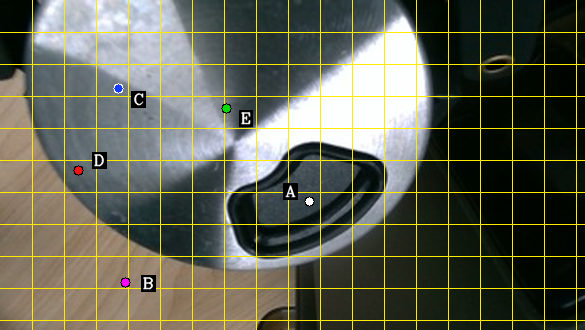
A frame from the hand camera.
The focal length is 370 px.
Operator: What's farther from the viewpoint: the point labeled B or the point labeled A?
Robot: point labeled B
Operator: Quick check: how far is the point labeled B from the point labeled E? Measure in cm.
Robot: 20.4
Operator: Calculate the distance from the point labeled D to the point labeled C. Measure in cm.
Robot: 2.1
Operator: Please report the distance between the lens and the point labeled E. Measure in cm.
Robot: 7.0
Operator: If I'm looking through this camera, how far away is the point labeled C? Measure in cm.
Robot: 6.8
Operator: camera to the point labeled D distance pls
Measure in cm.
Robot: 7.5
